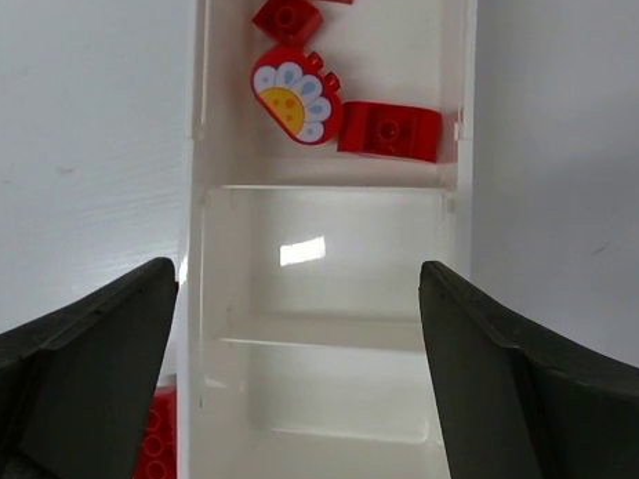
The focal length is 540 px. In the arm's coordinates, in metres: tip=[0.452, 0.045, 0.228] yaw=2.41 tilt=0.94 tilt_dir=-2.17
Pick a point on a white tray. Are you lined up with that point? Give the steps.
White tray: pixel (311, 435)
Where the gripper would land if it went straight down: (367, 250)
Error right in the picture ≈ -0.037 m
Error up in the picture ≈ -0.122 m
Picture right, in the arm's axes = (cos(yaw), sin(yaw)) = (cos(2.41), sin(2.41)) = (-0.744, 0.668)
Picture up, in the arm's axes = (-sin(yaw), cos(yaw)) = (-0.668, -0.744)
Move = error right × picture right + error up × picture up = -0.037 × (-0.744, 0.668) + (-0.122) × (-0.668, -0.744) = (0.109, 0.066) m
Goal = tip + move = (0.452, 0.045) + (0.109, 0.066) = (0.561, 0.111) m
Distance to move = √(0.109² + 0.066²) = 0.127 m
Lined up (within 0.02 m)? 0.127 ≥ 0.02, so no
